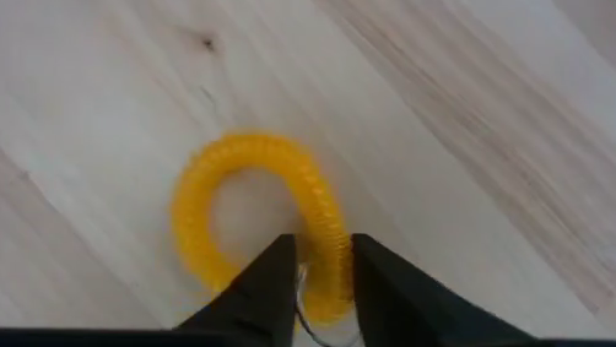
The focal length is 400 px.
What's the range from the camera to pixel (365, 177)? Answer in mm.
90mm

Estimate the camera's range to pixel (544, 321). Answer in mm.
95mm

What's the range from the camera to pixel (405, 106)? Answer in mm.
89mm

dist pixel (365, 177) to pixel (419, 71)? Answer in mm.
26mm

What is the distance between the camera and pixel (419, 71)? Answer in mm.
89mm

